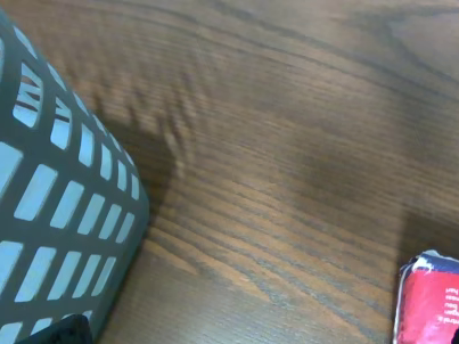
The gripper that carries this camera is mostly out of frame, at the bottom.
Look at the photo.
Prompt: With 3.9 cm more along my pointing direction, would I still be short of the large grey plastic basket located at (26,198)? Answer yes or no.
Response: yes

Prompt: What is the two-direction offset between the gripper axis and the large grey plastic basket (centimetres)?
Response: left by 9.9 cm, up by 0.9 cm

